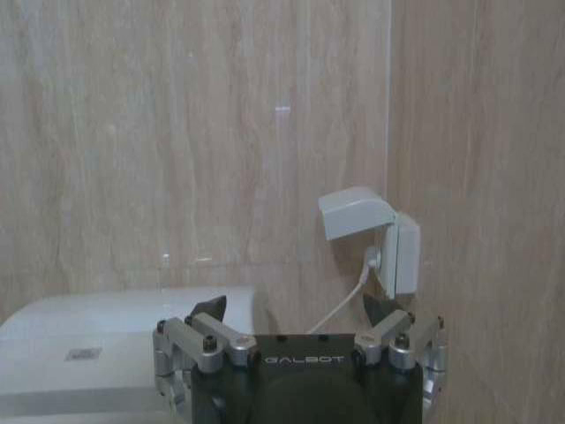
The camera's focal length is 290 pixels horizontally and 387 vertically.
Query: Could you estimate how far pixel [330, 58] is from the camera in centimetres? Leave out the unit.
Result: 56.1
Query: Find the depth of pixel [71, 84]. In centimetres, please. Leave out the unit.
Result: 55.5
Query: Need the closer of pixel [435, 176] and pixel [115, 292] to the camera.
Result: pixel [435, 176]
